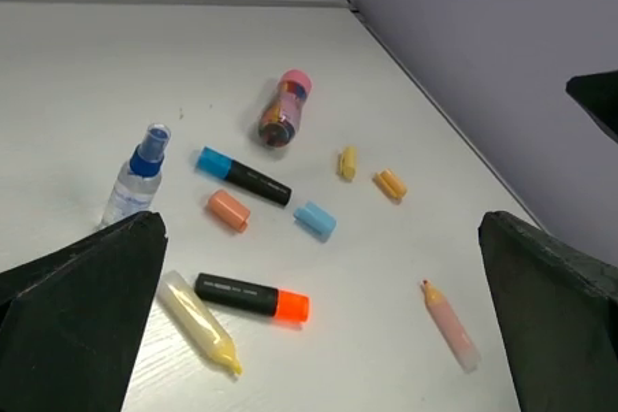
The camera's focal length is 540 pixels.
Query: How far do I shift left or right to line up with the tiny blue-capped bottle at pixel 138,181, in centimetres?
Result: Just about 14.7 cm left.
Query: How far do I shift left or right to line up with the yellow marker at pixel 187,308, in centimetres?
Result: Just about 12.0 cm left.
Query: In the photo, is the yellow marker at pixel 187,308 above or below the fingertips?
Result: In the photo, the yellow marker at pixel 187,308 is below the fingertips.
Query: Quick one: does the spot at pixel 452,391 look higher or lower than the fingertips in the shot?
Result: The spot at pixel 452,391 is lower in the shot.
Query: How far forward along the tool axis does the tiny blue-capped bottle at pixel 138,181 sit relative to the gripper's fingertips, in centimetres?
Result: About 16.2 cm along the axis.
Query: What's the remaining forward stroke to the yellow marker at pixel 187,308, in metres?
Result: Around 0.102 m to go.
